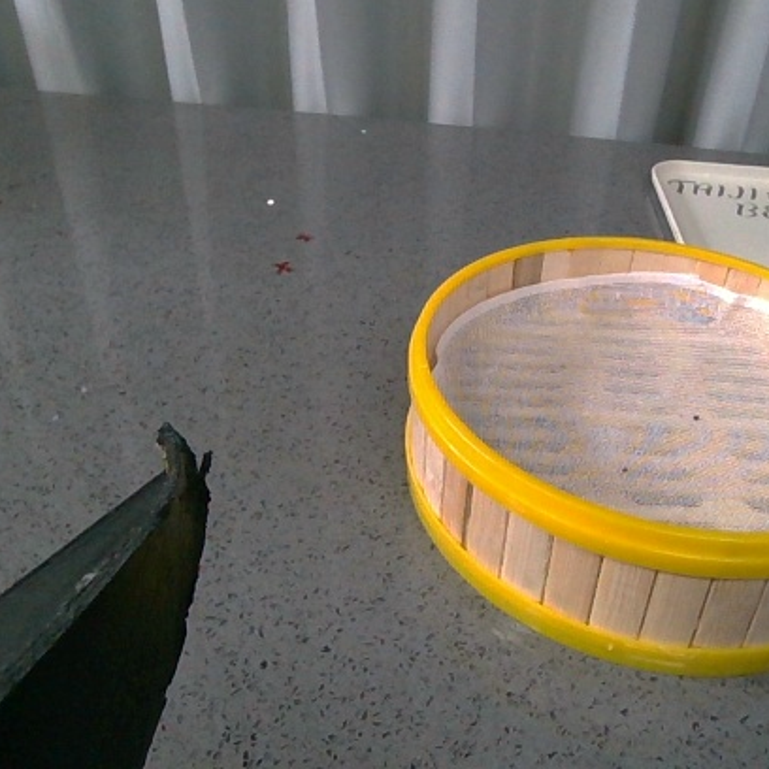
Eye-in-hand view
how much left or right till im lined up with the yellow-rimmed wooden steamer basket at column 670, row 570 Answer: From here, 62 mm right.
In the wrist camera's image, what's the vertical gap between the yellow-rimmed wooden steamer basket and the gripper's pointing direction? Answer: Looks like 115 mm down.
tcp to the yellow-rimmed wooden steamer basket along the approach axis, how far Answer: Around 90 mm forward.
